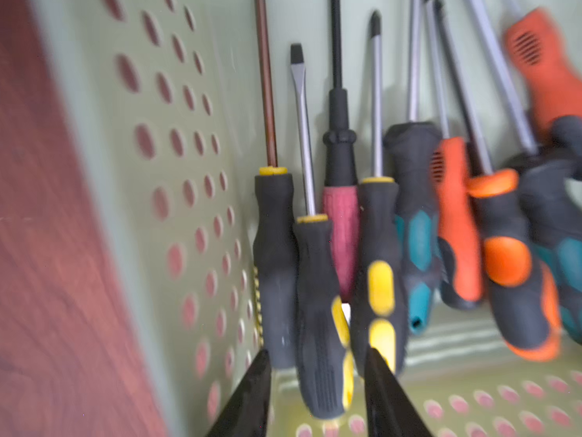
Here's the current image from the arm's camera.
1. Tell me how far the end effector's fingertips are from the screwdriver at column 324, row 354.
0.018 m
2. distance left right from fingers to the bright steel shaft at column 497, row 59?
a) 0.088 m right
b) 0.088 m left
a) 0.088 m right
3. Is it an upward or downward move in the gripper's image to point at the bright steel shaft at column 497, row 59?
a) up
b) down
a) up
